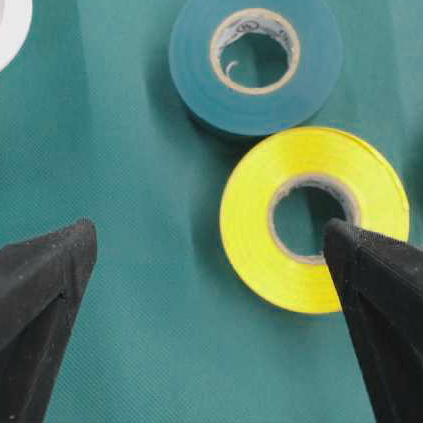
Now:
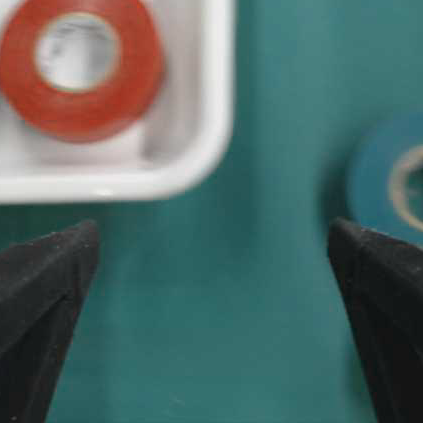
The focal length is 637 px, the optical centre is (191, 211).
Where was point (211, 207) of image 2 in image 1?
[41, 100]
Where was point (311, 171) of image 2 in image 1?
[135, 53]
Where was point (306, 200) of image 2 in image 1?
[133, 81]
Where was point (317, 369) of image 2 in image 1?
[160, 242]
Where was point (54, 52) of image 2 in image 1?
out of view
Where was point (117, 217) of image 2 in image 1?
out of view
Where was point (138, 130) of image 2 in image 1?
out of view
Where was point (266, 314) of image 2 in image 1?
[106, 197]
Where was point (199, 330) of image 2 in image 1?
[42, 222]
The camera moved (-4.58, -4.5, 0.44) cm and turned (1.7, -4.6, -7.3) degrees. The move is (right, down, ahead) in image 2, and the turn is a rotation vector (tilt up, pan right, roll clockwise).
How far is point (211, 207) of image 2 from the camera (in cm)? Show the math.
Same point in image 1: (41, 100)
Lens distortion: small
With the camera's turn undone = (41, 100) rotated by (-1.7, 4.6, 7.3) degrees = (108, 106)
Parallax in x = 108 - 211 = -103 px
Pixels from centre = 108 - 191 = -83 px
Depth = (focal length × move right - pixels from centre × move ahead) / parallax = (637 × (-4.58) - (-83) × 0.44) / (-103) = (-2917.46 - (-36.52)) / (-103) = -2880.94 / (-103) = 28.0 cm
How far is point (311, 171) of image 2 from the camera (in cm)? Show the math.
Same point in image 1: (135, 53)
Lens distortion: small
With the camera's turn undone = (135, 53) rotated by (-1.7, 4.6, 7.3) degrees = (205, 71)
Parallax in x = 205 - 311 = -106 px
Pixels from centre = 205 - 191 = 14 px
Depth = (focal length × move right - pixels from centre × move ahead) / parallax = (637 × (-4.58) - 14 × 0.44) / (-106) = (-2917.46 - 6.16) / (-106) = -2923.62 / (-106) = 27.6 cm
